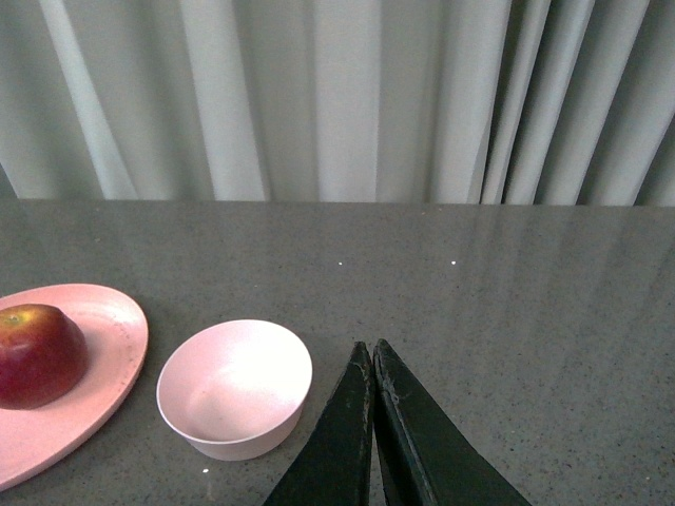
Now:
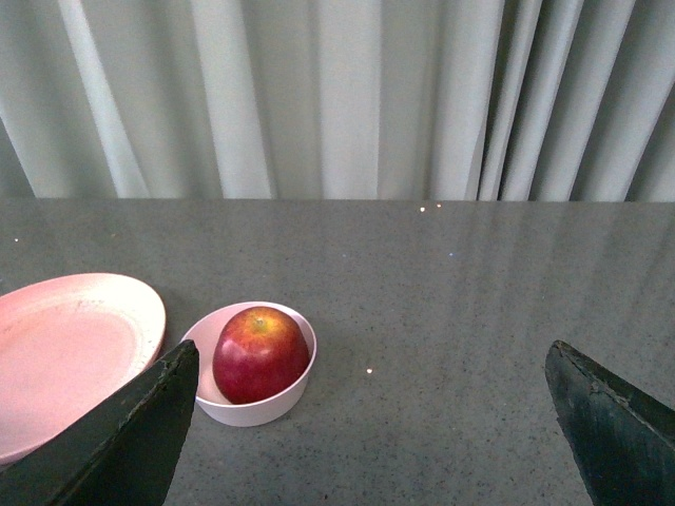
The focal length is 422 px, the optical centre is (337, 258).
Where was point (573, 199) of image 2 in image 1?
[580, 203]
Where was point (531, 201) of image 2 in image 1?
[536, 205]
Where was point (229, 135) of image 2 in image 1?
[220, 134]
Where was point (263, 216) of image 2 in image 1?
[256, 220]
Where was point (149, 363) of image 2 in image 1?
[129, 384]
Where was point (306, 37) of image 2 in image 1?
[301, 31]
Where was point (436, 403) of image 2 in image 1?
hidden
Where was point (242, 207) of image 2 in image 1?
[234, 210]
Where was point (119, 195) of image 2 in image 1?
[105, 196]
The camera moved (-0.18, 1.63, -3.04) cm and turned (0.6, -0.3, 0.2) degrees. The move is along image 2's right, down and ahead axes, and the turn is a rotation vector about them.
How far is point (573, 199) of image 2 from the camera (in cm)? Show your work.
Same point in image 1: (580, 203)
Lens distortion: small
Without the rotation = (580, 203) rotated by (-0.6, 0.3, -0.2) degrees = (582, 206)
Shift in x = 582 − 573 = 9 px, too small to triangulate
Depth ≈ 73.6 cm
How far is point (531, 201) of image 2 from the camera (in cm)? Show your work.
Same point in image 1: (536, 205)
Lens distortion: small
Without the rotation = (536, 205) rotated by (-0.6, 0.3, -0.2) degrees = (538, 209)
Shift in y = 209 − 201 = 8 px, too small to triangulate
Depth ≈ 72.6 cm
